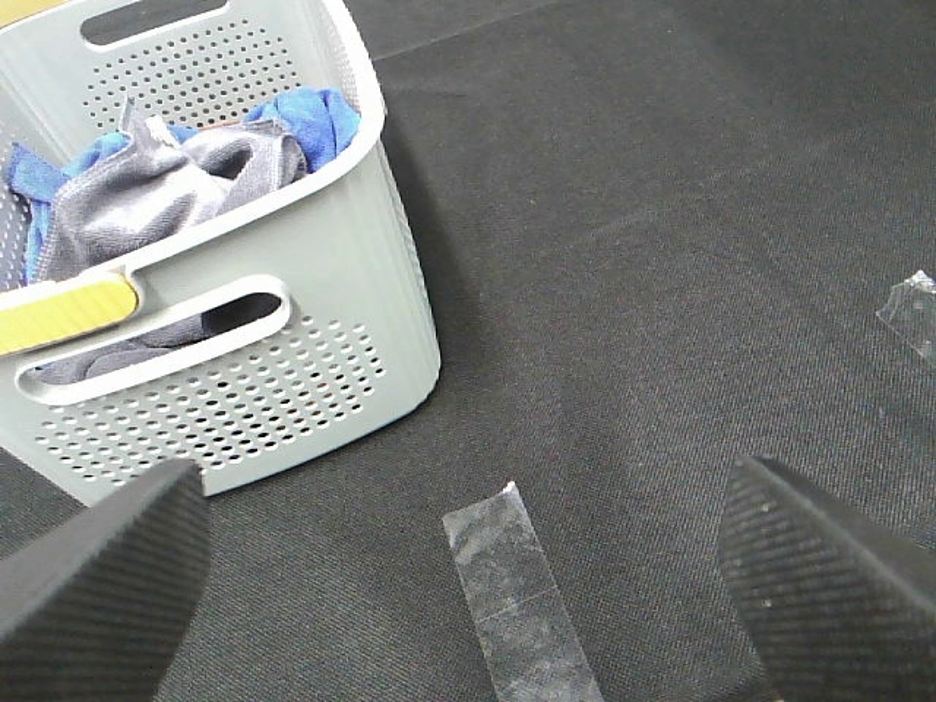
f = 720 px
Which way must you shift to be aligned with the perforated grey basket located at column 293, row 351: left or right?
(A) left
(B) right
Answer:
(A)
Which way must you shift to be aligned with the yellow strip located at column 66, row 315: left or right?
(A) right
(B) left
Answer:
(B)
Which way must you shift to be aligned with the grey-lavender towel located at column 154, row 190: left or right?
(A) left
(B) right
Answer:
(A)
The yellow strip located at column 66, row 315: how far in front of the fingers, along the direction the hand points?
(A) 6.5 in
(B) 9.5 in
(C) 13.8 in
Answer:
(A)
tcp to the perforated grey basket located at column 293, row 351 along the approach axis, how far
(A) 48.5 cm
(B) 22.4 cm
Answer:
(B)
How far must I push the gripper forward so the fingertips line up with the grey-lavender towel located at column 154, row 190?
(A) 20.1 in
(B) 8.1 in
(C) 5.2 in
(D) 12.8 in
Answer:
(D)
